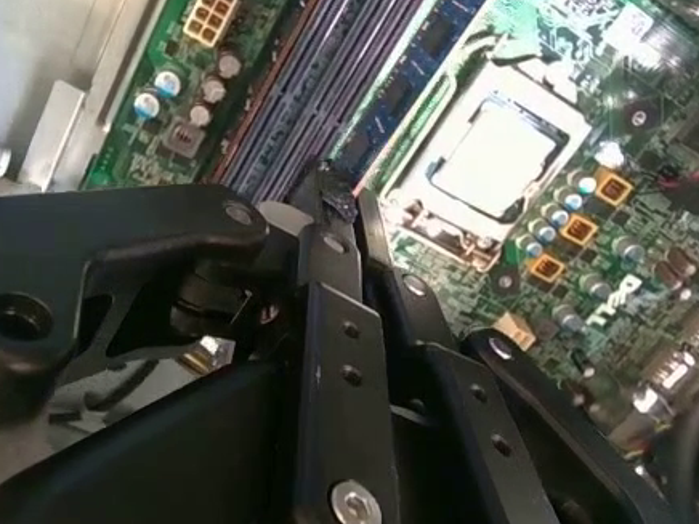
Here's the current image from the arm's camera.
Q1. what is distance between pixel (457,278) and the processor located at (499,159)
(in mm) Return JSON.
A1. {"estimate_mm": 51}

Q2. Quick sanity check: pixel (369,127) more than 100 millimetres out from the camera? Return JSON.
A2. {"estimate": true}

